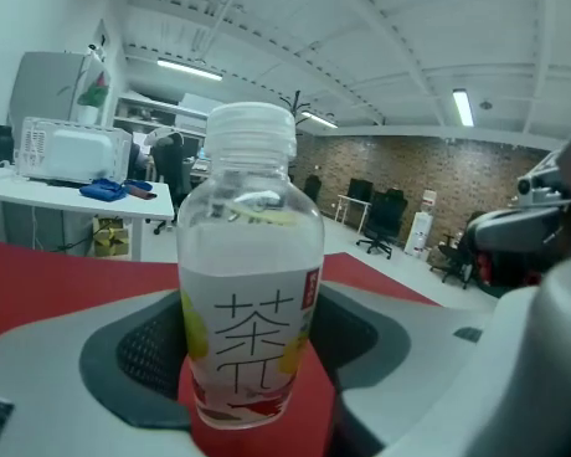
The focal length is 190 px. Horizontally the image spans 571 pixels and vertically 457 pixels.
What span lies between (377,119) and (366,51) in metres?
2.40

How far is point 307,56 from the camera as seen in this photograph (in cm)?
224.7

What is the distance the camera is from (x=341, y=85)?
2994mm

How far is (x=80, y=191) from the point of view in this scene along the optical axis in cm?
39.2

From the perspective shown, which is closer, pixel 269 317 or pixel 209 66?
pixel 269 317

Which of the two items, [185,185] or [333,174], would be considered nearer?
[185,185]

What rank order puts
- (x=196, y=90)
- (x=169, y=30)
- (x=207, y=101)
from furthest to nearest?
(x=207, y=101) > (x=196, y=90) > (x=169, y=30)

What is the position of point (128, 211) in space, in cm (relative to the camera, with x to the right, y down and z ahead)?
(-48.3, -3.6, 45.4)

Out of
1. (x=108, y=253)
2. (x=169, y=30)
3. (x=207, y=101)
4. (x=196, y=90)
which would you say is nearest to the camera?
(x=108, y=253)

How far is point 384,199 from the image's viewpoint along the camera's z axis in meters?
3.48

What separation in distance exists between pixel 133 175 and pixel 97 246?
137.7 cm

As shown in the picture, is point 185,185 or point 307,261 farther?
point 185,185

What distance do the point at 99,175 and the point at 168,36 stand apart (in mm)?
3210

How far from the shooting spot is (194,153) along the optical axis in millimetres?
2877

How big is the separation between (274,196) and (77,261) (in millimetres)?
417

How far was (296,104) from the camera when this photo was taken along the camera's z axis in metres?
1.50

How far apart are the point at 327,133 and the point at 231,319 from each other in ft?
20.10

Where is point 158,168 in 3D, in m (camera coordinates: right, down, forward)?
(-1.429, -0.655, 1.721)

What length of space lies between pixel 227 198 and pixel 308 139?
22.061ft

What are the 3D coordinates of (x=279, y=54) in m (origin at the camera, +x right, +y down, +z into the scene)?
(0.042, -2.603, 2.110)

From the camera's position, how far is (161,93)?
10.397 ft

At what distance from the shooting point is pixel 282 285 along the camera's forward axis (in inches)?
3.35

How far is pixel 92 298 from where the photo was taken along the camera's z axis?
18.8 cm
